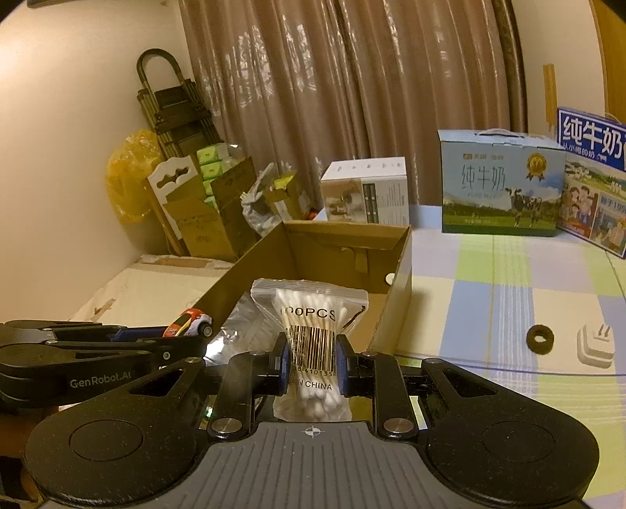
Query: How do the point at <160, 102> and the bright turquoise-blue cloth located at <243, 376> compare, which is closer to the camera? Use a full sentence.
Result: I can't spot any bright turquoise-blue cloth.
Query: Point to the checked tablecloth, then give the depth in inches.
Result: <509, 274>, 17.3 inches
